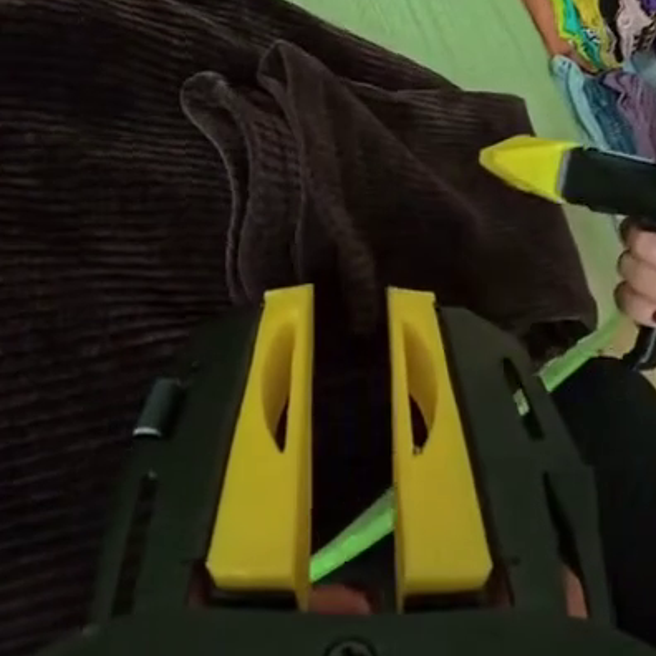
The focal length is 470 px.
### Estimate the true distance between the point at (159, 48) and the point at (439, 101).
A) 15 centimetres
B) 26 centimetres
B

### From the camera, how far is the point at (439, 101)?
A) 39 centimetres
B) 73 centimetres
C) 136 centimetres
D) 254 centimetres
A

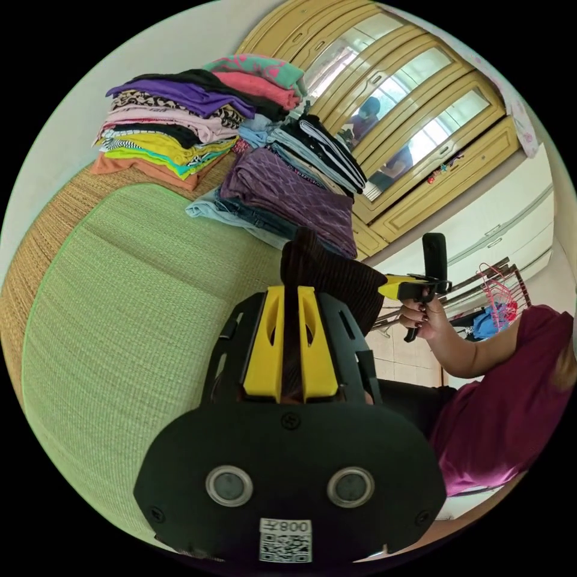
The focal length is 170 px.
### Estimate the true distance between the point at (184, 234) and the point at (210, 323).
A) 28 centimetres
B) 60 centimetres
A

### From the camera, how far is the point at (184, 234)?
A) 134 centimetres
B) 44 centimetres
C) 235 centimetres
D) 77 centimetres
B

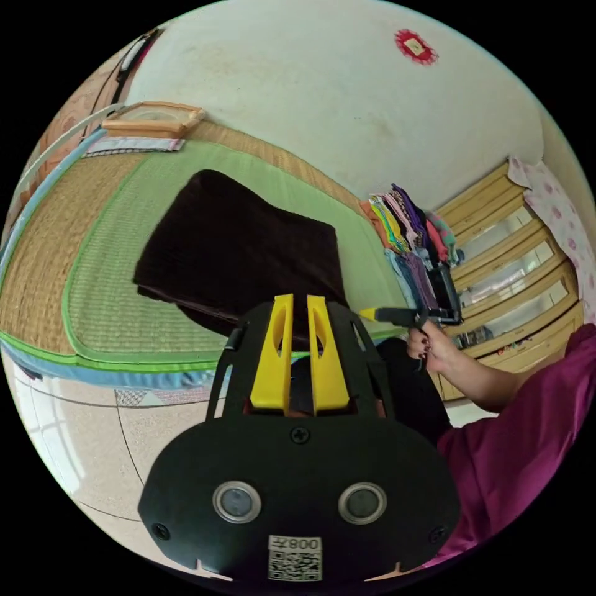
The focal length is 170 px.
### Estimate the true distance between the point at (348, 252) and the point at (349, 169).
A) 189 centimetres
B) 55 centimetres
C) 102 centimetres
C

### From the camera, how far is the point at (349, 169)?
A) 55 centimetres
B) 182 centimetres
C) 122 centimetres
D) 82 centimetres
C

